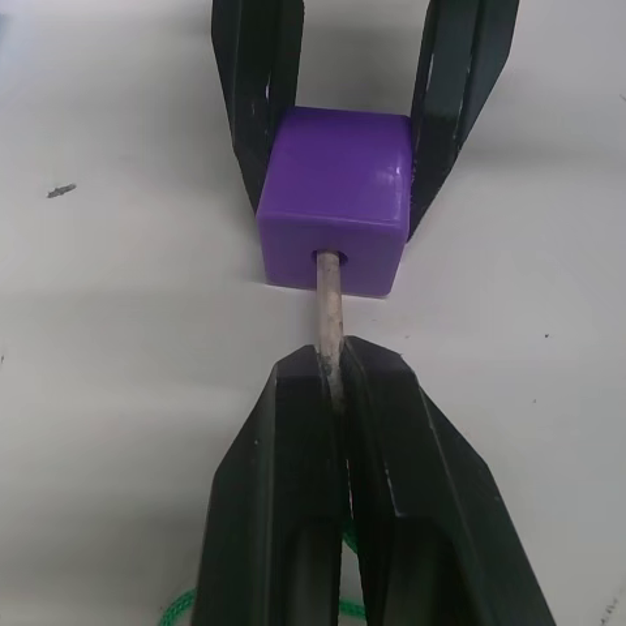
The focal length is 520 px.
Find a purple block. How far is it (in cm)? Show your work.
Position in the image: (335, 194)
Endpoints: (262, 196), (408, 207)
Span in pixels = sqrt((408 - 262)^2 + (207 - 196)^2) = 146 px
True span ≈ 2.8 cm
Depth = focal length * true span / span in pixels = 520 * 2.8 / 146 = 10.0 cm
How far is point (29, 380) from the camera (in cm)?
11.3
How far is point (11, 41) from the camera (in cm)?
15.7
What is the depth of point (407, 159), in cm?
10.3
